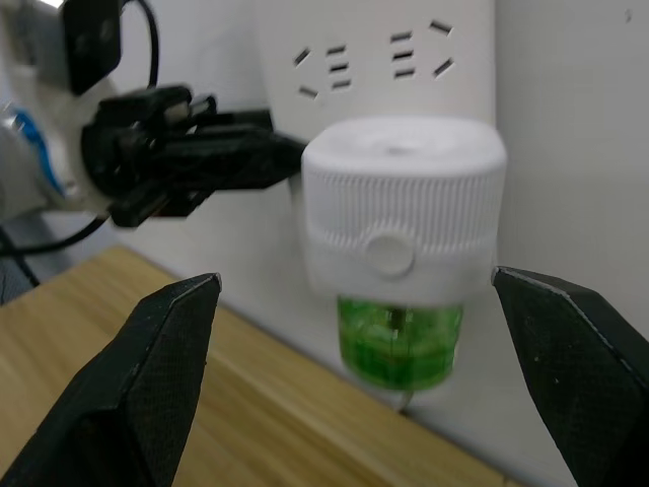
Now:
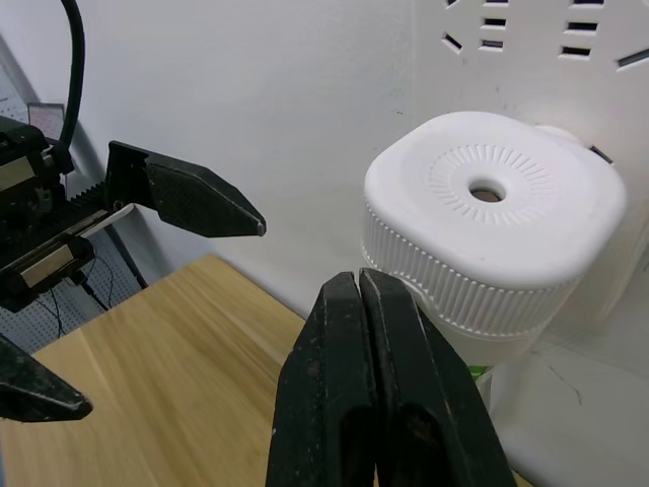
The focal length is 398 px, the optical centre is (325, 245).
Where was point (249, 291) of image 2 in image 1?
[158, 279]
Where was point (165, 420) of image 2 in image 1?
hidden
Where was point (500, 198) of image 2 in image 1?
moved
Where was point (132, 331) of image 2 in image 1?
[36, 320]
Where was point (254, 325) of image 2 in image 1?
hidden
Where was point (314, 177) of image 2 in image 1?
hidden
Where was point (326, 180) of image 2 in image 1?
hidden
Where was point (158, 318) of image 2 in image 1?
[64, 306]
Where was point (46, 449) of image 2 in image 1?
out of view
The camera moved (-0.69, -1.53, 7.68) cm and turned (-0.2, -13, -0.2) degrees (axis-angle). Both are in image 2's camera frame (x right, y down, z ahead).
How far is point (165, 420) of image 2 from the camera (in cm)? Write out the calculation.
Match in image 1: hidden, so can't triangulate
Depth by eye ≈ 37.7 cm
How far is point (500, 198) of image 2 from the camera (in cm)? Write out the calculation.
Match in image 1: it moved, so can't triangulate
Depth by eye ≈ 9.9 cm
